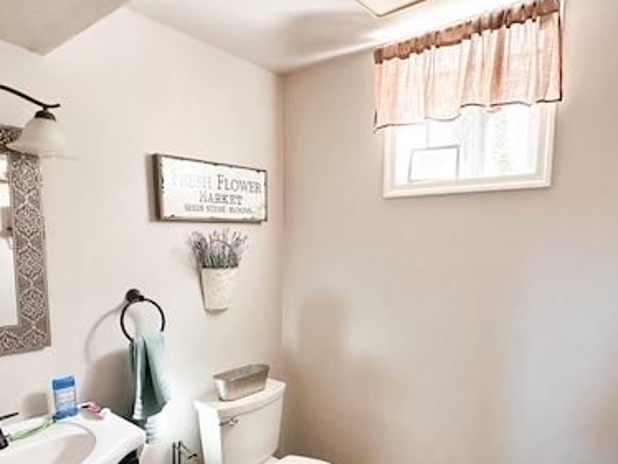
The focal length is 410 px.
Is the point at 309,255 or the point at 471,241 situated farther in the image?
the point at 309,255

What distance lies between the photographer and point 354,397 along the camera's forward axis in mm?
1986

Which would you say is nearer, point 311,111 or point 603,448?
point 603,448

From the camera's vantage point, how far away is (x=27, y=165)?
1.47 meters

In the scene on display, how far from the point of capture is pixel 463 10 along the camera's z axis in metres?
1.67

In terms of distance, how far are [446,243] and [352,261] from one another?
0.48 metres

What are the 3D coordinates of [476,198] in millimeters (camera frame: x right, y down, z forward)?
(682, -121, 1659)

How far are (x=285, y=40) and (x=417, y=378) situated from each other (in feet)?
5.26

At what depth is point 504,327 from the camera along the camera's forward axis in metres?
1.55

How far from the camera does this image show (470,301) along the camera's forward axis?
165cm

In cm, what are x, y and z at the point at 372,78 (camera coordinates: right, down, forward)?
(30, -68, 199)

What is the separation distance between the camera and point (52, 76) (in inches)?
61.6

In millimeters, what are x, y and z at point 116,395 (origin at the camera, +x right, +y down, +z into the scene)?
(-760, 660, 1611)

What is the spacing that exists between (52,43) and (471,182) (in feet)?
5.03

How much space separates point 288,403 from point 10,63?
6.23 feet

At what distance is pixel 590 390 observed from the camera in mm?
1343

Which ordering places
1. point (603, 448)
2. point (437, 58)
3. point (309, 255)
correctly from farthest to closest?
point (309, 255) > point (437, 58) > point (603, 448)

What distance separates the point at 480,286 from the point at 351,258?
63 centimetres

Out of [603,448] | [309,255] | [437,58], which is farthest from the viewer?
[309,255]

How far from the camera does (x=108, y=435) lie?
4.10ft

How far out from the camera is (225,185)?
6.59 feet

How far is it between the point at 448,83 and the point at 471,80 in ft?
0.33
